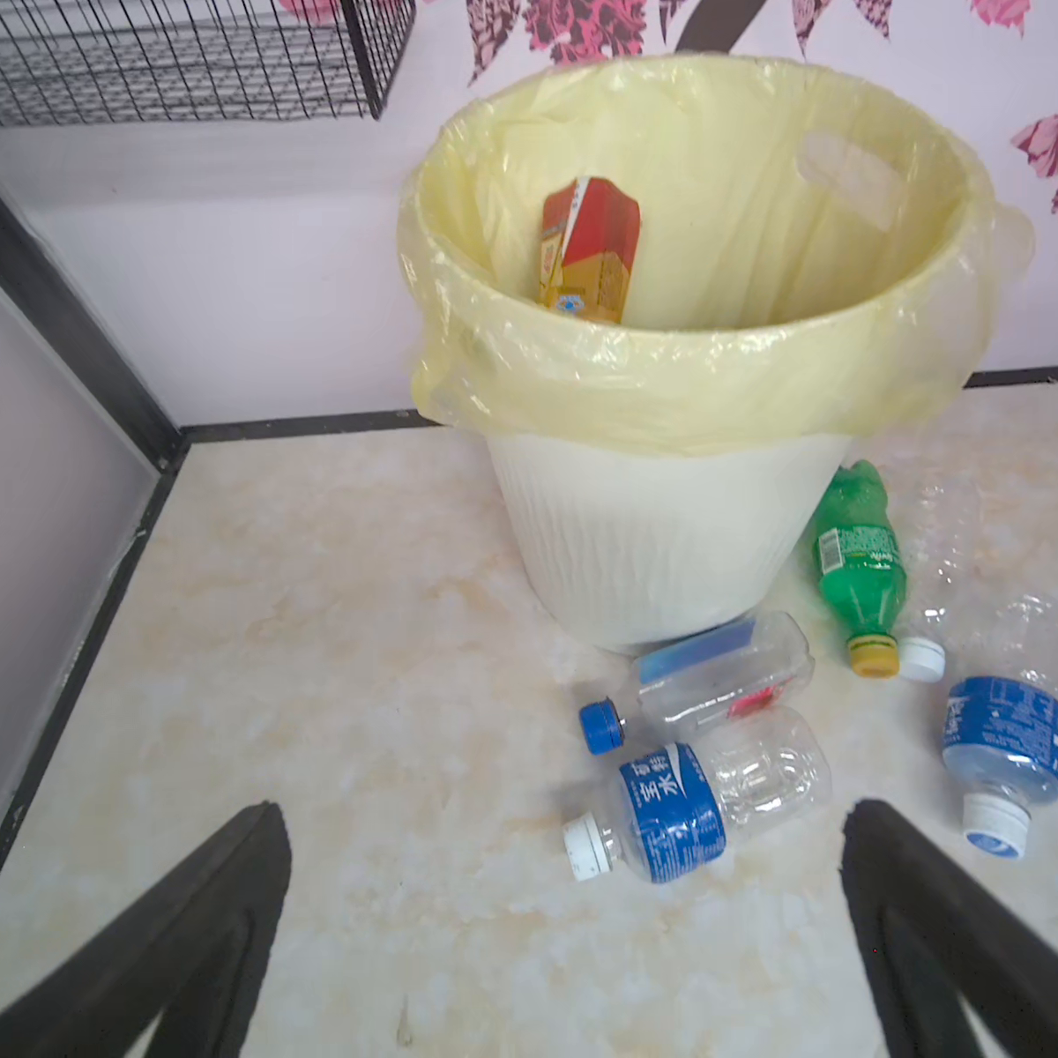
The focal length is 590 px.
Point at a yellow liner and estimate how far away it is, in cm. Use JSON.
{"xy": [709, 393], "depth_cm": 22.2}
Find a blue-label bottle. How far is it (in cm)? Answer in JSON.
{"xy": [691, 805], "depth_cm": 34.1}
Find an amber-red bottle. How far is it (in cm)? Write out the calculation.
Location: (585, 252)
Endpoints: (540, 240), (635, 256)
Span in the image = sqrt((635 - 540)^2 + (256 - 240)^2) = 96 px
Physical span ≈ 6.2 cm
Distance = focal length * physical span / span in the image = 590 * 6.2 / 96 = 38.1 cm
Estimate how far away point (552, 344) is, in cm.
22.1
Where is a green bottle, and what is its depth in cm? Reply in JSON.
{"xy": [857, 558], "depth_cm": 43.2}
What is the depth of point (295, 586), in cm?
51.5
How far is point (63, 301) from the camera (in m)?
0.52
